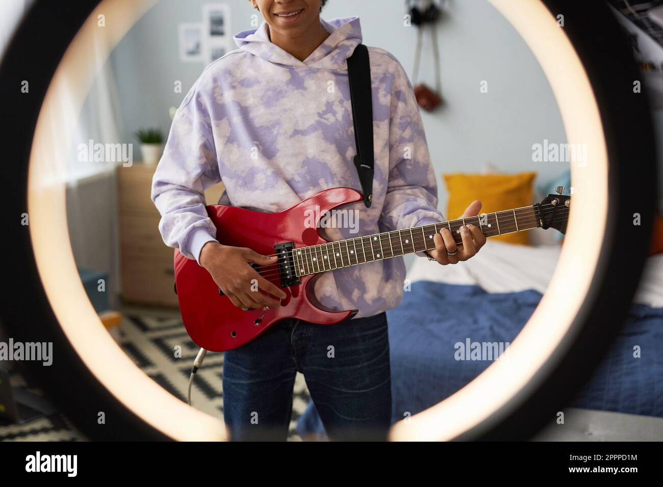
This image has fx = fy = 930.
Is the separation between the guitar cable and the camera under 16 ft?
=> Yes.
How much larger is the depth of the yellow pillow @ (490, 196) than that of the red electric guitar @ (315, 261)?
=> 8.0 ft.
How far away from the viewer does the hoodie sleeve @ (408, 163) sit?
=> 6.6 ft.
